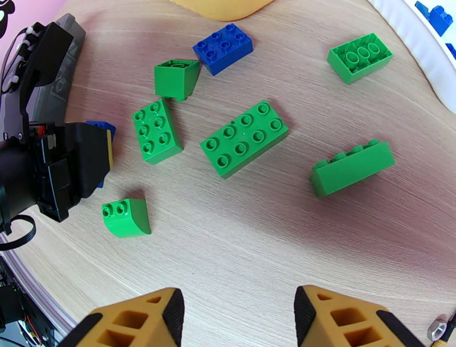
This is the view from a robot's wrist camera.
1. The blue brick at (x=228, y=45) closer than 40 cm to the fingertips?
Yes.
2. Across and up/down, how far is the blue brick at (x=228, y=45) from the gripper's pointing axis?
Left by 0.8 cm / up by 10.5 cm.
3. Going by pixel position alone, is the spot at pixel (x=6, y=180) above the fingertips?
Yes.
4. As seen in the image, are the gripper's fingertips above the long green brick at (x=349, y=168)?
No.
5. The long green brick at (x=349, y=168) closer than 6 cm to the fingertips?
No.
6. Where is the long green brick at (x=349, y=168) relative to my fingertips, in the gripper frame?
Right by 7.7 cm / up by 2.2 cm / forward by 8.4 cm.
